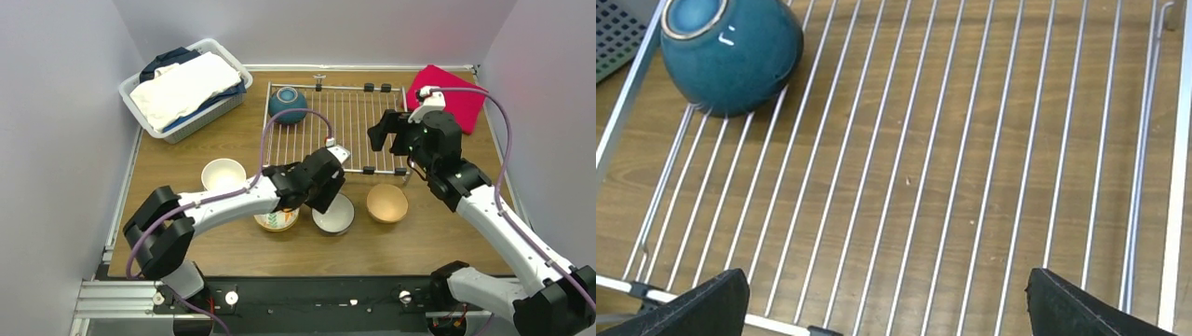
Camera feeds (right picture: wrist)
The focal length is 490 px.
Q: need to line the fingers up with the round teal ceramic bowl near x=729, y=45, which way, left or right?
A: Left for the round teal ceramic bowl near x=729, y=45.
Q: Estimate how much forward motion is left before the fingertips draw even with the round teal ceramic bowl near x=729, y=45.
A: Roughly 10.4 inches.
